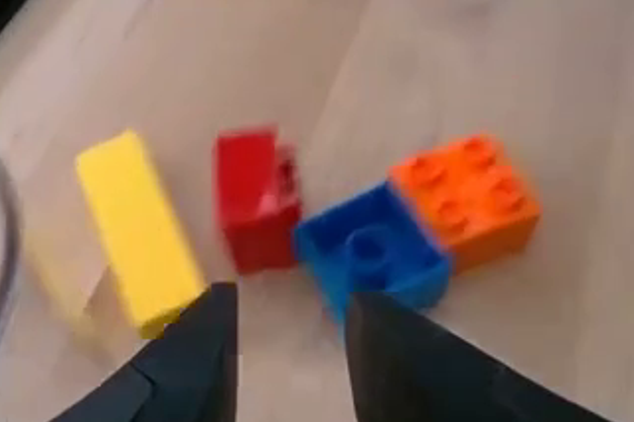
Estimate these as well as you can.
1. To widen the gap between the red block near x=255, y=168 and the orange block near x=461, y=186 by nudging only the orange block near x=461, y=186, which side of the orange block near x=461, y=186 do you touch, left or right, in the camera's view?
left
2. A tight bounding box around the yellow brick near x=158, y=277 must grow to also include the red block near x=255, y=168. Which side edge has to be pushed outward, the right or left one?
right
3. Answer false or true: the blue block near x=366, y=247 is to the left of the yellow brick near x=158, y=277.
false
